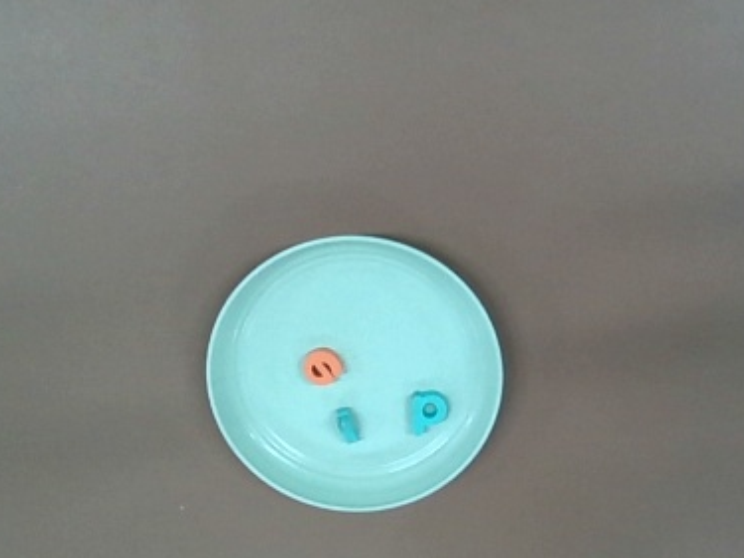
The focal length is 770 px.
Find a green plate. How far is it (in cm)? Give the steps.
Position in the image: (260, 414)
Opposite edges: (207, 374), (504, 374)
Size in the image = 504 - 207 = 297 px
True size ≈ 20.0 cm
Distance = focal length * true size / size in the image = 770 * 20.0 / 297 = 51.9 cm
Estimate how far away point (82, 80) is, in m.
0.481
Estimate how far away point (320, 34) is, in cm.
47.4
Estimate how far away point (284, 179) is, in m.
0.500
